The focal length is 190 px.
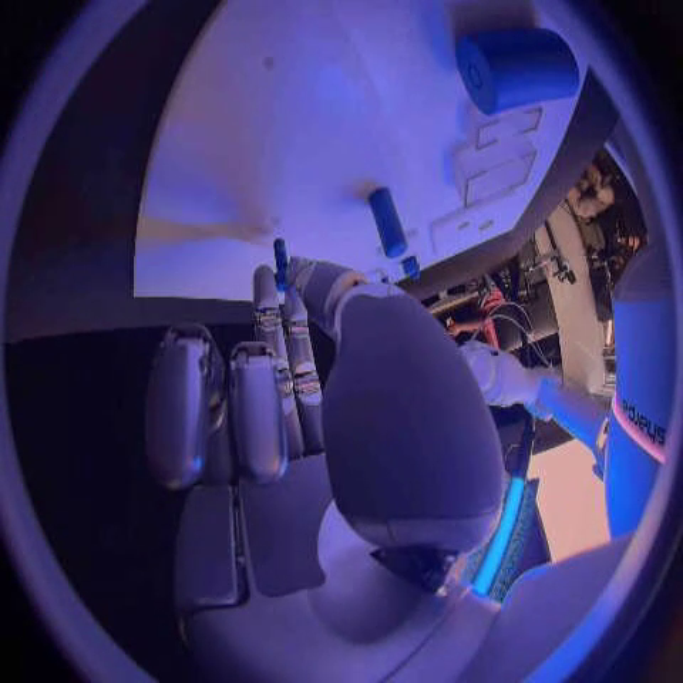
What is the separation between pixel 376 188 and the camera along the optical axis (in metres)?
0.123

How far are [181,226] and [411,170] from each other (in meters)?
0.160

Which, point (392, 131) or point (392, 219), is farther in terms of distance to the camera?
point (392, 219)

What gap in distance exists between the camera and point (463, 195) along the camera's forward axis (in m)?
0.122

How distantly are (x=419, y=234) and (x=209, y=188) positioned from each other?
0.211m

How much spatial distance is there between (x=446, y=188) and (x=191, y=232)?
205mm

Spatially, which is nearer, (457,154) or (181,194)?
(181,194)

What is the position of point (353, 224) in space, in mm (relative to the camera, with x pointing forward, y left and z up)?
(157, -15, 82)

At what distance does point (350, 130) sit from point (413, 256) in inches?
7.68

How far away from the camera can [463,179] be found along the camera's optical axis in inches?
4.19

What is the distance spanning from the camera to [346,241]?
180 millimetres

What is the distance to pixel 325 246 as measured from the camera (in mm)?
178

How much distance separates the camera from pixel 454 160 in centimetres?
10.4

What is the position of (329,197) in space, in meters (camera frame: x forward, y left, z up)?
(0.119, 0.005, 0.080)

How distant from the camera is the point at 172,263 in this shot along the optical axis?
0.114 meters

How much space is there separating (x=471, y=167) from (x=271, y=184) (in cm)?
13.9

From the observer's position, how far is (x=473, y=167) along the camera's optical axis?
9.6cm

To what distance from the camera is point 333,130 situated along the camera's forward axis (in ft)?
0.246

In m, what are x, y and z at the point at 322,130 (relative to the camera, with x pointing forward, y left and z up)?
(0.073, 0.007, 0.084)

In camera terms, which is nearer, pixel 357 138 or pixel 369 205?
pixel 357 138

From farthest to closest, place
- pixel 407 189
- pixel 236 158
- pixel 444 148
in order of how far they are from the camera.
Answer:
1. pixel 407 189
2. pixel 444 148
3. pixel 236 158

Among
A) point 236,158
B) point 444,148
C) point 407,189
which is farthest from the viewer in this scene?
point 407,189

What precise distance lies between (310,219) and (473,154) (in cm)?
12.9
